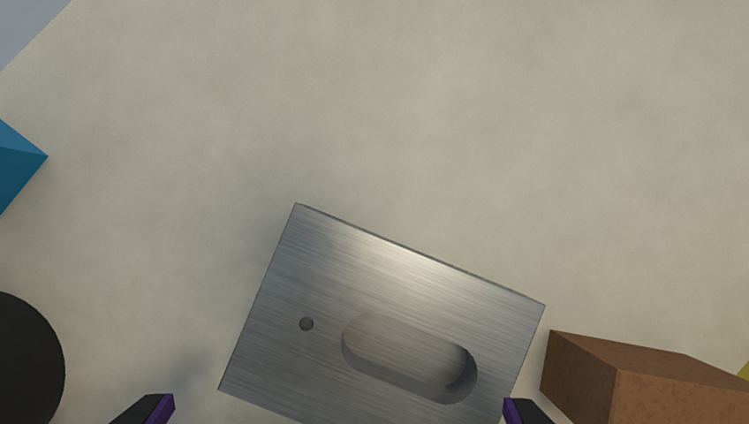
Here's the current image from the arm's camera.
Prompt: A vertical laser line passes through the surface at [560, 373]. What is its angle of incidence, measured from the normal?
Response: 90°

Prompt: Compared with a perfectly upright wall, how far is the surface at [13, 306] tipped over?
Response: 10°

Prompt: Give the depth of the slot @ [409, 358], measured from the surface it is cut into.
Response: 1.4 cm

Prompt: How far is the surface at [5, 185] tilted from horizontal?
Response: 90°

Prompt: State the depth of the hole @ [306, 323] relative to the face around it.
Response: 0.8 cm

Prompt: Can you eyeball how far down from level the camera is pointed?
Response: 88°

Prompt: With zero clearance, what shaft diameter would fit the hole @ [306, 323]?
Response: 0.5 cm

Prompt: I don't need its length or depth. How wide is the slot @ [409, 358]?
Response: 2.0 cm

